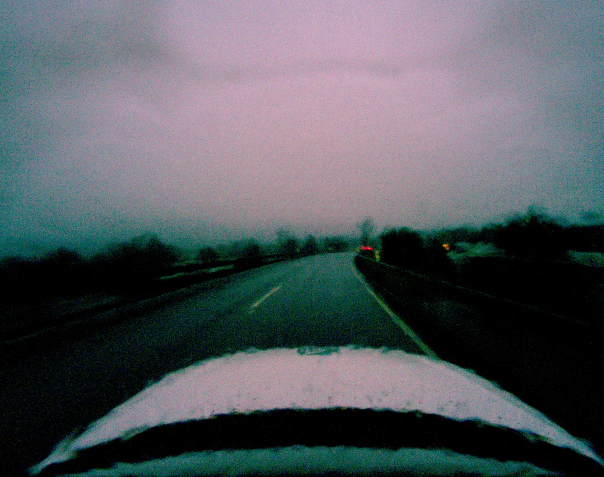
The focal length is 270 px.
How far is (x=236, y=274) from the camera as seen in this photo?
50.2 ft

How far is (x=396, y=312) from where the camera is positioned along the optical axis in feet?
19.4

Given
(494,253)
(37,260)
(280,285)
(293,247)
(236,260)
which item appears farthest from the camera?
(293,247)

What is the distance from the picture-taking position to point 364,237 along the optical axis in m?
13.3

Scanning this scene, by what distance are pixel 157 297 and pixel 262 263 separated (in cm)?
1488

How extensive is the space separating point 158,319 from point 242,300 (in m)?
2.32

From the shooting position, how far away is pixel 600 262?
3.35m

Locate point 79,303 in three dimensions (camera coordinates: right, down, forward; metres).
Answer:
(-5.58, 1.62, 6.97)

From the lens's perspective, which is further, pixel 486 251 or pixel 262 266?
pixel 262 266

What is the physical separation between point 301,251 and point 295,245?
1024mm

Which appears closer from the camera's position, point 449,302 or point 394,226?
point 449,302

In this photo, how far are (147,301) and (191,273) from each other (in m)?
6.22

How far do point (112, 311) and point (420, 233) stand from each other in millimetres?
45407

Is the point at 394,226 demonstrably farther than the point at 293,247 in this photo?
Yes

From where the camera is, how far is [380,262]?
13278 millimetres

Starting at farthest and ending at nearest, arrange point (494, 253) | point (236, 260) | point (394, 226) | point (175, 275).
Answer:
point (394, 226)
point (236, 260)
point (175, 275)
point (494, 253)

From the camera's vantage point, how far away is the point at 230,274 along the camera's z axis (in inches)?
561

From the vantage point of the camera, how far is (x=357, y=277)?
44.5ft

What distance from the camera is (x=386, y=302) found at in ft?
22.0

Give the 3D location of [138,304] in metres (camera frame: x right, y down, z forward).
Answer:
(-4.31, 1.73, 7.26)

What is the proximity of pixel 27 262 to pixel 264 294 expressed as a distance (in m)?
5.83

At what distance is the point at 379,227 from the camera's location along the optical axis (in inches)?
526

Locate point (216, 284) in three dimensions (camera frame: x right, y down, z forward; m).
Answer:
(-4.63, 2.46, 14.69)
